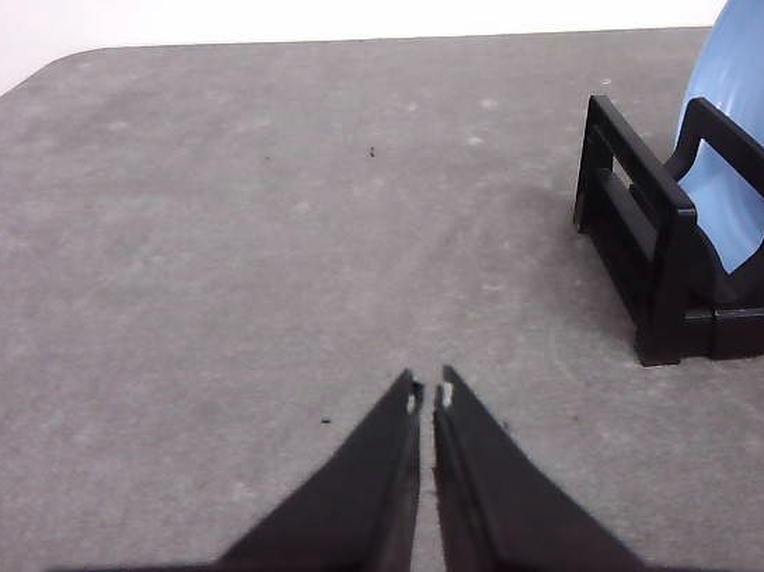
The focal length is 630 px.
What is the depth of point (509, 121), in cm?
50.4
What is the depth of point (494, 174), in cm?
43.1
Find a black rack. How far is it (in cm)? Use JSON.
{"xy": [694, 309], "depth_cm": 27.8}
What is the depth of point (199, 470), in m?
0.241
